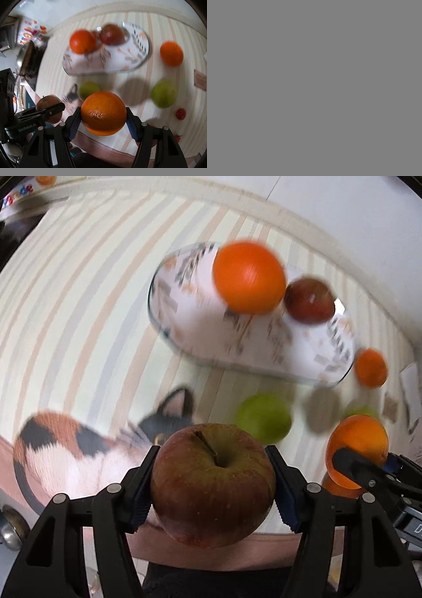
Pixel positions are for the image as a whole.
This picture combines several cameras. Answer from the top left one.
The z-distance from the camera to the spot at pixel (111, 147) is 180 mm.
Seen from the camera, the dark red apple near (112, 35) lies at a depth of 149 mm.
The leaf-patterned plate near (116, 62) appears at a camera distance of 192 mm.
Of the spot at pixel (97, 152) and the spot at pixel (141, 44), the lower depth value goes to the spot at pixel (141, 44).
The depth of the spot at pixel (135, 71) is 177 mm.
As far as I can tell, the spot at pixel (133, 88) is 177 mm from the camera.
